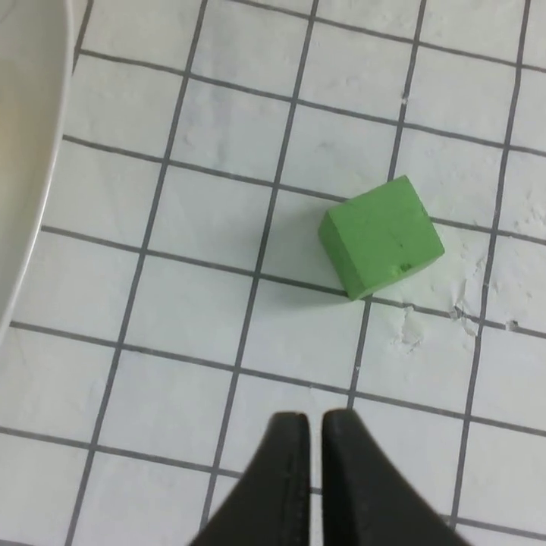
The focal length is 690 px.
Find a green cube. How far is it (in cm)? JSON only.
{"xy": [378, 236], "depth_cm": 25.6}
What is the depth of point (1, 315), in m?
0.258
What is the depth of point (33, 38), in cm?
28.6
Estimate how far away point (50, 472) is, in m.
0.266
